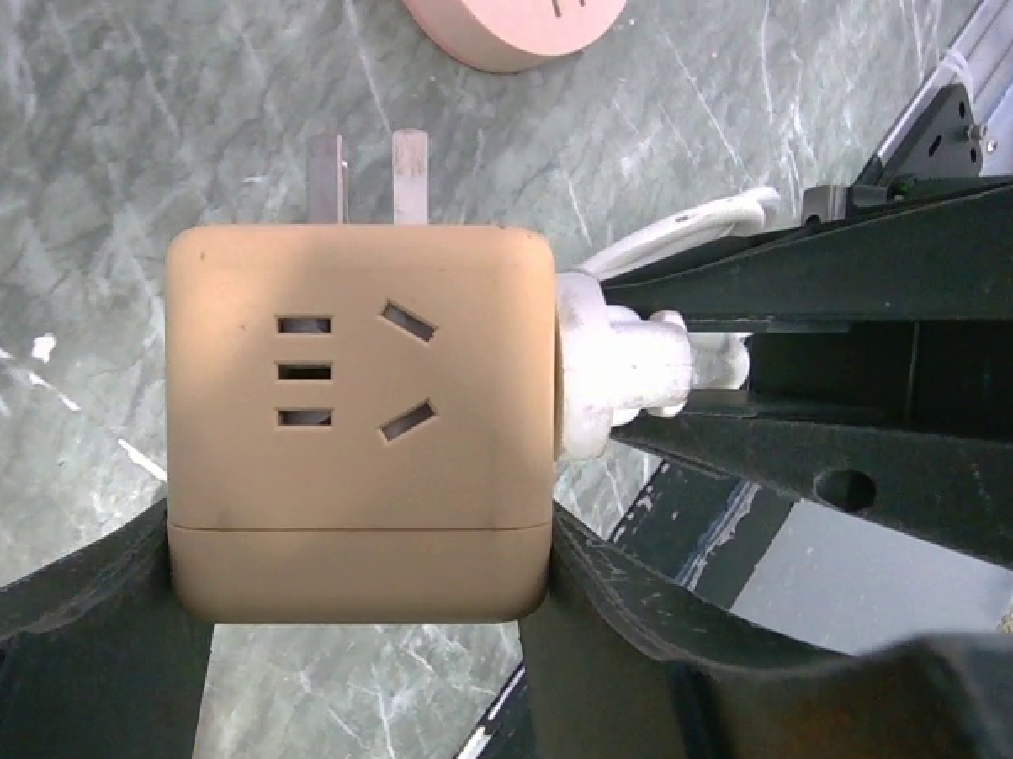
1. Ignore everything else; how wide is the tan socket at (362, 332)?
A gripper closing on the tan socket at (362, 332) needs an opening of about 0.054 m.
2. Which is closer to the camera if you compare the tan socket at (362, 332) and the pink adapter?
For the tan socket at (362, 332) versus the pink adapter, closer to the camera is the tan socket.
